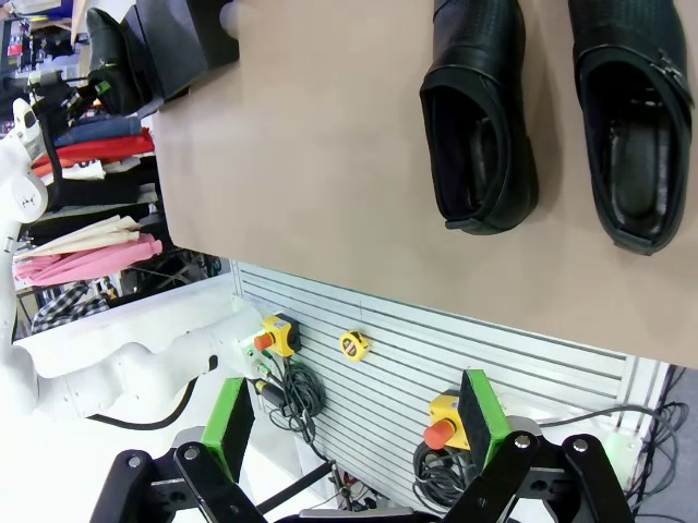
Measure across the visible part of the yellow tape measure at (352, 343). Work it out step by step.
Physical size ≈ 6.1 cm
Endpoints: (343, 334), (365, 356)
Apparent size = √((365 - 343)² + (356 - 334)²) = 31 px
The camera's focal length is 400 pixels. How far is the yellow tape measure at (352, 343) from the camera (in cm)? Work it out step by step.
Distance = focal length · physical size / apparent size = 400 · 6.1 / 31 = 78.7 cm
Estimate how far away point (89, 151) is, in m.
1.47
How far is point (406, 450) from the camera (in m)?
0.77
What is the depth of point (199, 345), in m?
0.91
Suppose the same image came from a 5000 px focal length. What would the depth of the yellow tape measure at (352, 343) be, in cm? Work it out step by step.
Distance = focal length · physical size / apparent size = 5000 · 6.1 / 31 = 983.9 cm
